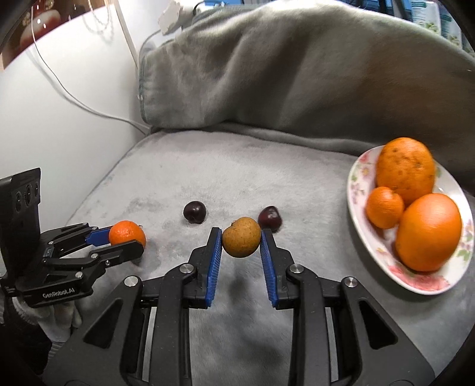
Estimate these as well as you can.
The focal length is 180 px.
Operator: How wide do my fingers need to spread to hold the small brown round fruit at x=241, y=239? No need to be exact. Write numbers in words.
Robot: twenty-seven millimetres
Operator: Checking: how far is the flowered plate from my camera right now? No need to be exact. Write numbers in words.
Robot: one hundred fourteen millimetres
